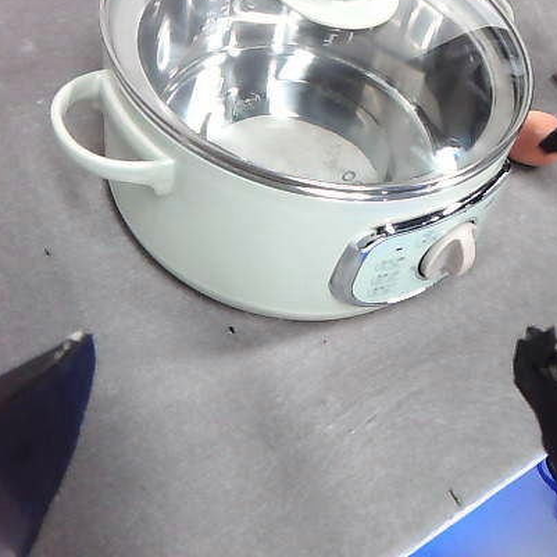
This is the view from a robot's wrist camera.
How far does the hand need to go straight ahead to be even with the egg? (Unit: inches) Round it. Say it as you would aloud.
fourteen inches
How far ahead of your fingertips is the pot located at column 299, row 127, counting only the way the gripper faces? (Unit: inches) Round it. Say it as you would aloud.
fourteen inches
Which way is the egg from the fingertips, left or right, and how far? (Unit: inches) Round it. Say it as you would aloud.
right seven inches
